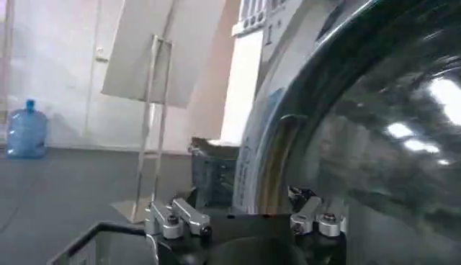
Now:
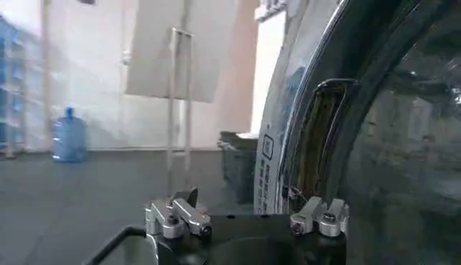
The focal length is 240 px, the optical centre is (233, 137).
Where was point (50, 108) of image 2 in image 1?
[7, 98]
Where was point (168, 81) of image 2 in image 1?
[146, 85]
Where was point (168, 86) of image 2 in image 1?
[146, 90]
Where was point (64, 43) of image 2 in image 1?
[29, 31]
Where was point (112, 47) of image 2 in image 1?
[84, 41]
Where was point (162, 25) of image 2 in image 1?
[144, 32]
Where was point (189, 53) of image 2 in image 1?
[168, 60]
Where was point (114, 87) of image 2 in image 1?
[83, 83]
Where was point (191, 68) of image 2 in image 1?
[170, 74]
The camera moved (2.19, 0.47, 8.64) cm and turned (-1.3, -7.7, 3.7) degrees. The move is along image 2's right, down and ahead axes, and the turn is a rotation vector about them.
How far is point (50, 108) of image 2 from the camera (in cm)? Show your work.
Same point in image 1: (7, 98)
Lens distortion: small
Without the rotation = (7, 98) rotated by (1.3, 7.7, -3.7) degrees = (59, 109)
Parallax in x = 59 - 50 = 9 px, too small to triangulate
Depth: about 245.7 cm
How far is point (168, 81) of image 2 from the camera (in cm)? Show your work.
Same point in image 1: (146, 85)
Lens distortion: small
Without the rotation = (146, 85) rotated by (1.3, 7.7, -3.7) degrees = (177, 86)
Parallax in x = 177 - 168 = 9 px, too small to triangulate
Depth: about 114.6 cm
